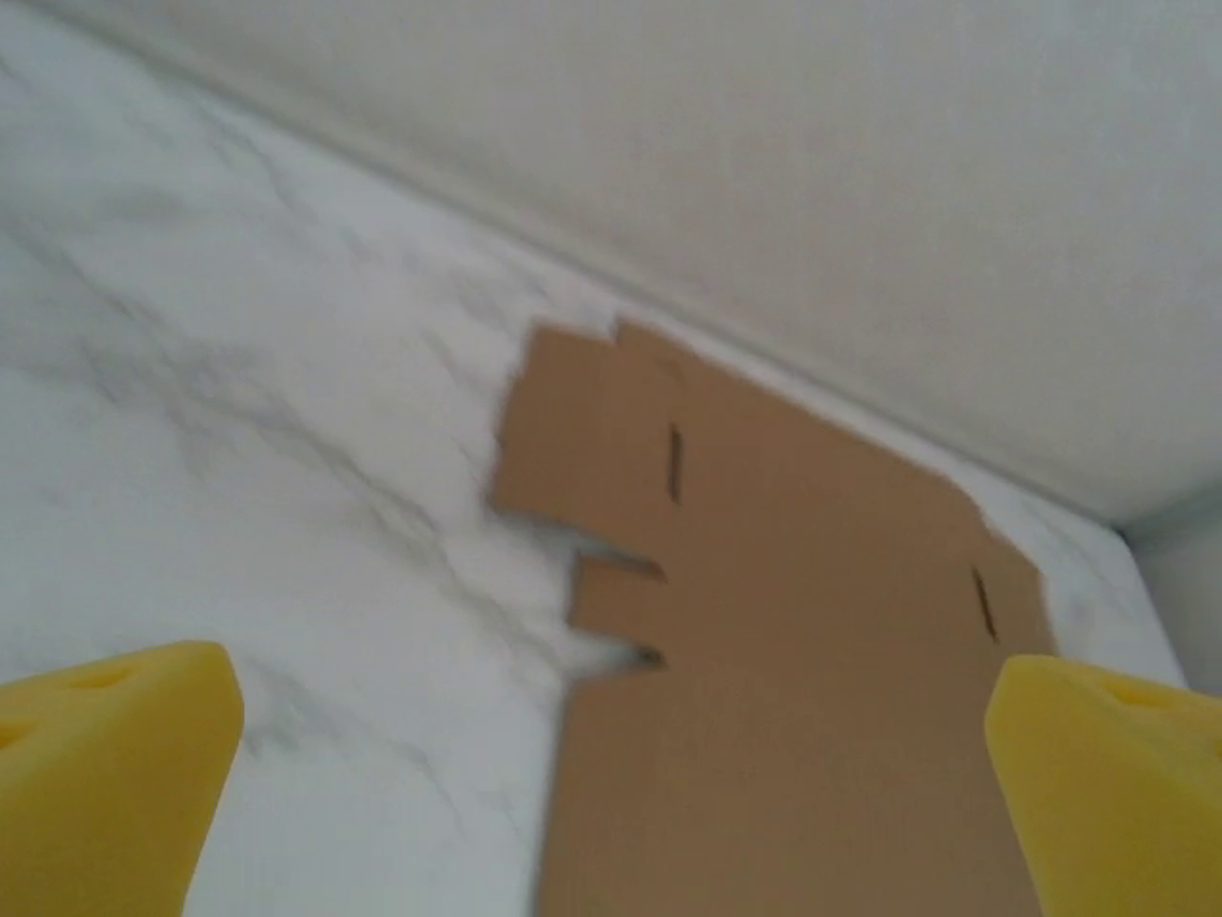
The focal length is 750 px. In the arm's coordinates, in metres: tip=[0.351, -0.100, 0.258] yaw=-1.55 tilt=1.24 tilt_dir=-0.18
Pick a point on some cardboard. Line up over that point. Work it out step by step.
Cardboard: pixel (829, 606)
Going straight down, the gripper lands at: (271, 907)
Gap right in the image ≈ 0.299 m
Gap up in the image ≈ 0.195 m
Image right, in the arm's axes = (cos(yaw), sin(yaw)) = (cos(-1.55), sin(-1.55)) = (0.021, -1.000)
Image up, in the arm's axes = (-sin(yaw), cos(yaw)) = (1.000, 0.021)
Move = gap right × image right + gap up × image up = 0.299 × (0.021, -1.000) + 0.195 × (1.000, 0.021) = (0.201, -0.295) m
Goal = tip + move = (0.351, -0.100) + (0.201, -0.295) = (0.552, -0.395) m
Length of the move = √(0.201² + (-0.295)²) = 0.357 m
Lined up already (within 0.02 m)? 0.357 ≥ 0.02, so no
